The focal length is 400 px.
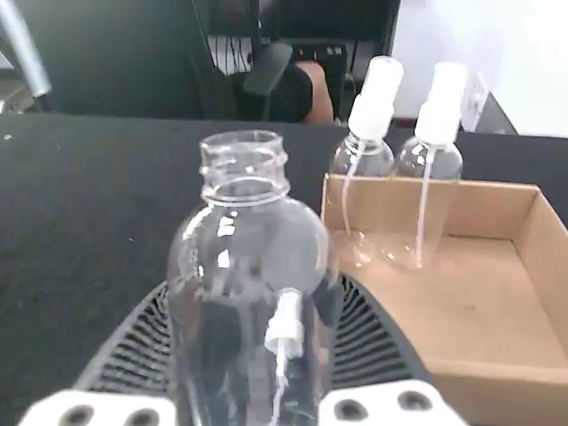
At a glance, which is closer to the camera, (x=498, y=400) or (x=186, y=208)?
(x=498, y=400)

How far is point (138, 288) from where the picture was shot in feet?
0.928

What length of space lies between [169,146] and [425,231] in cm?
25.4

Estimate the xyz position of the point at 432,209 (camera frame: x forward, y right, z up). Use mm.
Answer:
(275, 105, -1)

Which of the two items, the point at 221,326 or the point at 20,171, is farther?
the point at 20,171

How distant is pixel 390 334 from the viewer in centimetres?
12.0

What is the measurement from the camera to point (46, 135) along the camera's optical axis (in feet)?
1.408

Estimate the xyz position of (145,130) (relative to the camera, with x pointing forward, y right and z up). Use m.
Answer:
(0.424, -0.140, 0.081)

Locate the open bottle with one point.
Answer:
(243, 266)

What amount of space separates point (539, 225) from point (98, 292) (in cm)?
31.0

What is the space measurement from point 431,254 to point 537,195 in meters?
0.084

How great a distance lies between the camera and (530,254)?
285 millimetres

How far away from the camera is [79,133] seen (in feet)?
1.401

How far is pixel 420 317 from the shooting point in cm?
26.1

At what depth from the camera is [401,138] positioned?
424 mm

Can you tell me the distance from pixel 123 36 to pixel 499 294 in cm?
69.5

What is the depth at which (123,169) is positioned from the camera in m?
0.379

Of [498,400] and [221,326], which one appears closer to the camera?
[221,326]
